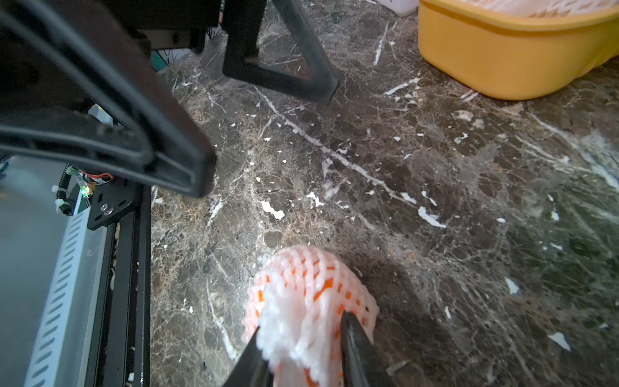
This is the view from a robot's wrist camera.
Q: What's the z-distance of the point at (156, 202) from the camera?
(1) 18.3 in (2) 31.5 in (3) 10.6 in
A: (3) 10.6 in
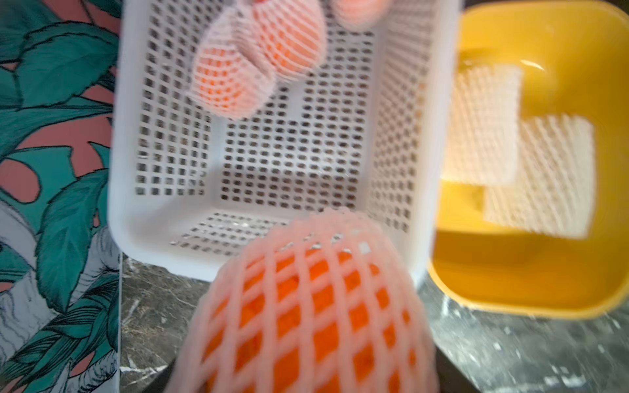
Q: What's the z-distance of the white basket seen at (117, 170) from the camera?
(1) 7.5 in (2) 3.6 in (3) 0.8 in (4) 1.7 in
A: (1) 7.5 in
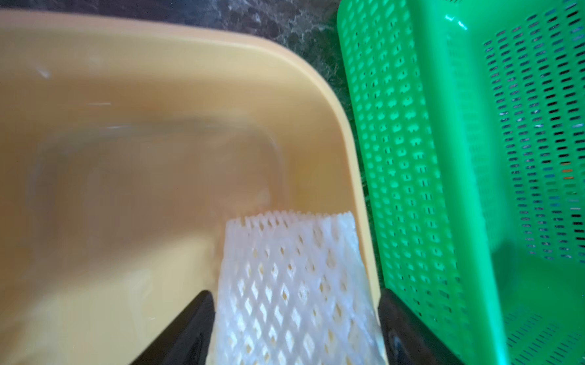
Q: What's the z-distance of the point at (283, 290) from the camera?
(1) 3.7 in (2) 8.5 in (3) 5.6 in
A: (1) 3.7 in
